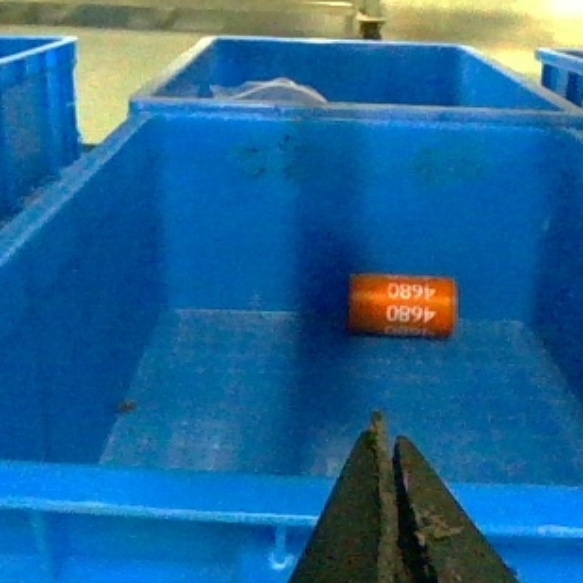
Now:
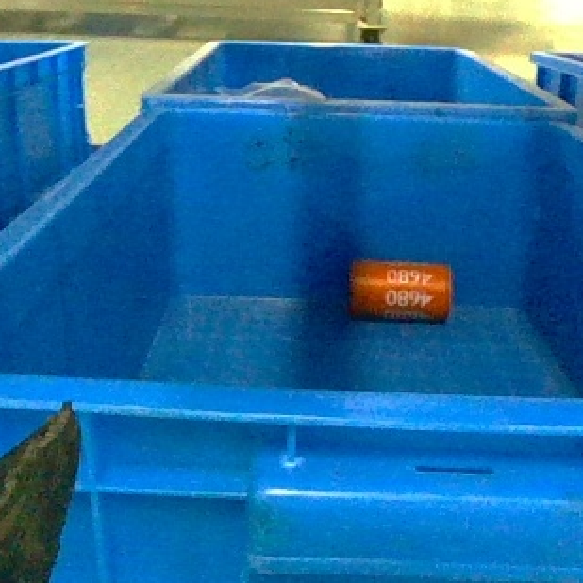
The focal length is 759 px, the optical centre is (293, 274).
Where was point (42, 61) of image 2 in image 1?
[29, 58]
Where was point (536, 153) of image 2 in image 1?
[546, 162]
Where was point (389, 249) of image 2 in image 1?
[390, 261]
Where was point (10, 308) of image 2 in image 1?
out of view
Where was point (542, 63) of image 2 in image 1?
[548, 60]
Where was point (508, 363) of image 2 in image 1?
[516, 383]
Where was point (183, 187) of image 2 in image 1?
[174, 196]
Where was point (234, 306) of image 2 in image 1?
[227, 320]
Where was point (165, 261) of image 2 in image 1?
[154, 274]
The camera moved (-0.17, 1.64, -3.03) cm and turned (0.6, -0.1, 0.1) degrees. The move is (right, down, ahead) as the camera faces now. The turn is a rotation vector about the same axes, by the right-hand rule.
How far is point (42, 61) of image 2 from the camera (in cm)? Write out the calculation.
In image 1: (29, 58)
Lens distortion: small
Corrected for the turn = (29, 58) rotated by (-0.6, 0.1, -0.1) degrees = (31, 67)
Disparity in x = 31 − 42 = -11 px
Pixels from centre = 31 − 293 = -262 px
Depth = (focal length × move right − pixels from centre × move ahead) ÷ disparity = (759 × (-0.17) − (-262) × (-3.03)) ÷ (-11) = (-129.03 − 793.86) ÷ (-11) = -922.89 ÷ (-11) = 83.9 cm
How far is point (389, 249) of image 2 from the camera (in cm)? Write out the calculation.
In image 1: (390, 261)
Lens distortion: small
Corrected for the turn = (390, 261) rotated by (-0.6, 0.1, -0.1) degrees = (391, 269)
Disparity in y = 269 − 249 = 20 px
Pixels from centre = 269 − 274 = -5 px
Depth = (focal length × move down − pixels from centre × move ahead) ÷ disparity = (759 × 1.64 − (-5) × (-3.03)) ÷ 20 = (1244.76 − 15.15) ÷ 20 = 1229.61 ÷ 20 = 61.5 cm
